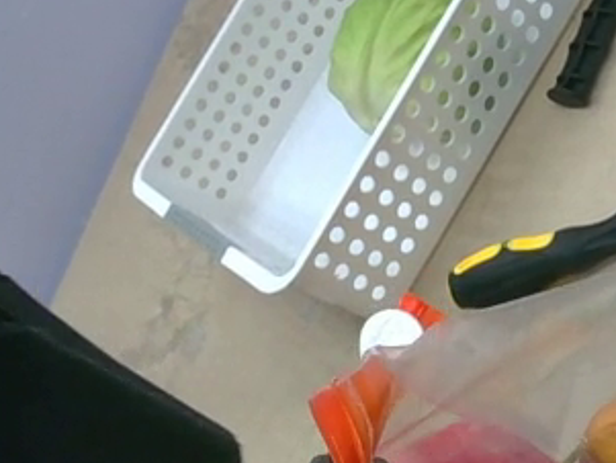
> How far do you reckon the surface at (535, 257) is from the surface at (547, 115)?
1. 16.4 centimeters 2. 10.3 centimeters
2
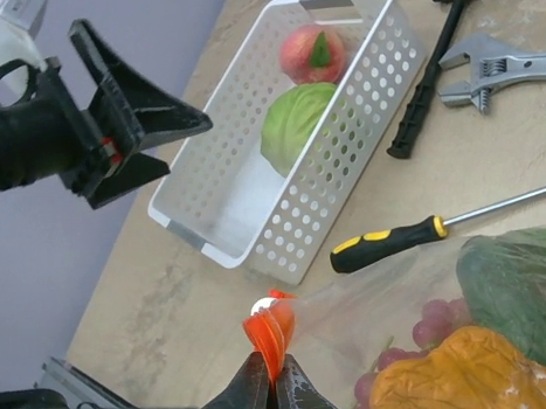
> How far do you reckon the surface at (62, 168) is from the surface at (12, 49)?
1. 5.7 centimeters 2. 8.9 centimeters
2
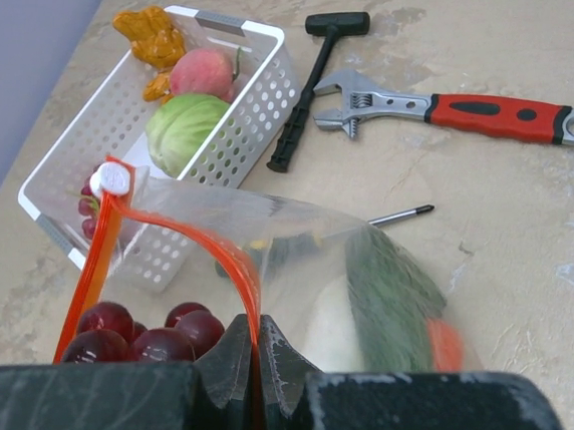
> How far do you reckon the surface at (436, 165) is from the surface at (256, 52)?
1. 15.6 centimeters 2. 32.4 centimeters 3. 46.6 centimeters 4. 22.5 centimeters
4
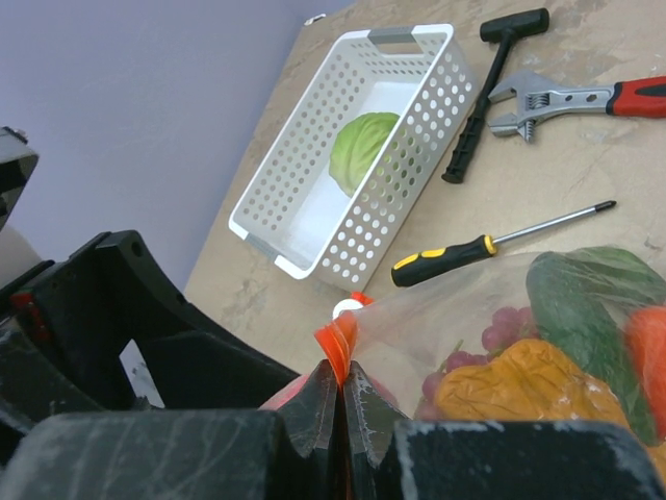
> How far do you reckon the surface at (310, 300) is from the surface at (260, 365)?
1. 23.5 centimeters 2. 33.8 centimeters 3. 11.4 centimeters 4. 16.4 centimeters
2
